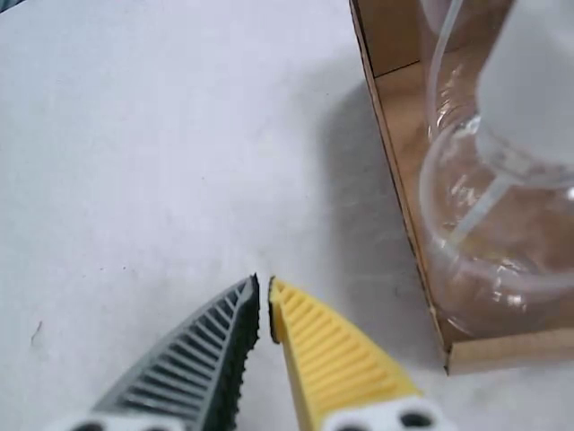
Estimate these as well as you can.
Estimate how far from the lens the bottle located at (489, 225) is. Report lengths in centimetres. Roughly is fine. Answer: About 17 cm.
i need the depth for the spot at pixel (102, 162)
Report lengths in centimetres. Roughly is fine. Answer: About 26 cm.
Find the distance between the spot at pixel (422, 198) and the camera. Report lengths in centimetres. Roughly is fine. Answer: About 18 cm.
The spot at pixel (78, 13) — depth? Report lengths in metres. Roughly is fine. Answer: About 0.34 m.
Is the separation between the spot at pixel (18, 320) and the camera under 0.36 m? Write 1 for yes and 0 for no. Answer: 1
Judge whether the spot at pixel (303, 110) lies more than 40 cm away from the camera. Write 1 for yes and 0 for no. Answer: 0
